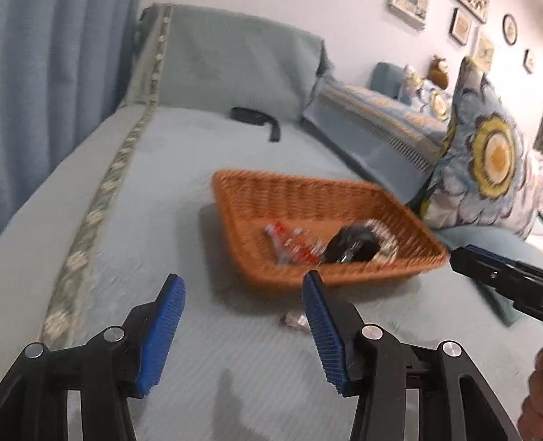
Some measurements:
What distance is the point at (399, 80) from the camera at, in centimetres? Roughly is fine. 123 centimetres.
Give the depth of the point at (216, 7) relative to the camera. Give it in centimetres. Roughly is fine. 98 centimetres.
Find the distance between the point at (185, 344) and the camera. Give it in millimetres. 211 millimetres.
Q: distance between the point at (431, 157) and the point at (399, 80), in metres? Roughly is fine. 0.91 metres.
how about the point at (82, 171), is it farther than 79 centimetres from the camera Nope.
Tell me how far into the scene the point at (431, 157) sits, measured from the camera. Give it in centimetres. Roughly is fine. 58 centimetres.
